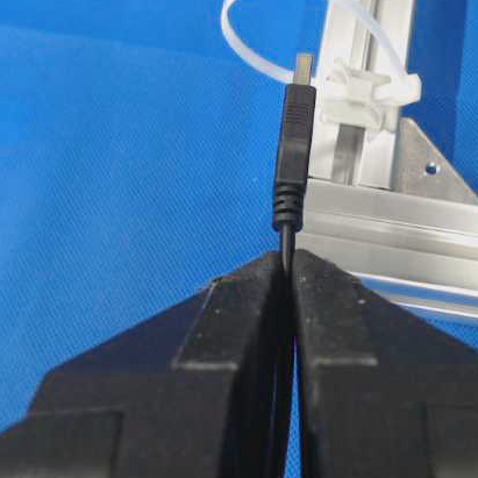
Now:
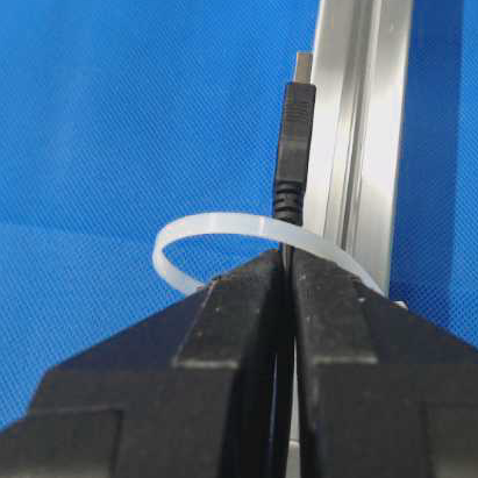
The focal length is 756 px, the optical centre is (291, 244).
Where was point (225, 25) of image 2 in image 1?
out of view
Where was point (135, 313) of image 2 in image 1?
[196, 110]
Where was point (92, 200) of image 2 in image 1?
[159, 24]
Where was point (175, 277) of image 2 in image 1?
[237, 43]
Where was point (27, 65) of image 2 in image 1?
out of view
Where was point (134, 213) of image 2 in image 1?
[194, 35]
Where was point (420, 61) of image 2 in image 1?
out of view
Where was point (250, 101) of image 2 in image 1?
out of view
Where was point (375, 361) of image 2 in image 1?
on the gripper
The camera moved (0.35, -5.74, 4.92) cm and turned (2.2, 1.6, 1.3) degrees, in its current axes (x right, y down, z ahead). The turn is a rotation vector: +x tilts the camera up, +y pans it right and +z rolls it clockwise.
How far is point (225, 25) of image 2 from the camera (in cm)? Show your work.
Match in image 1: out of view, so can't triangulate
Depth by eye: about 27.2 cm
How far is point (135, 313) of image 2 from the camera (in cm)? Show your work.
Match in image 1: (196, 110)
Lens distortion: small
With the camera's turn undone = (196, 110) rotated by (-2.2, -1.6, -1.3) degrees = (172, 142)
Parallax in y = 142 - 313 = -171 px
Pixels from centre = 142 - 244 = -102 px
Depth = (focal length * move down - pixels from centre * move ahead) / parallax = (756 * (-5.74) - (-102) * 4.92) / (-171) = (-4339.44 - (-501.84)) / (-171) = -3837.6 / (-171) = 22.4 cm
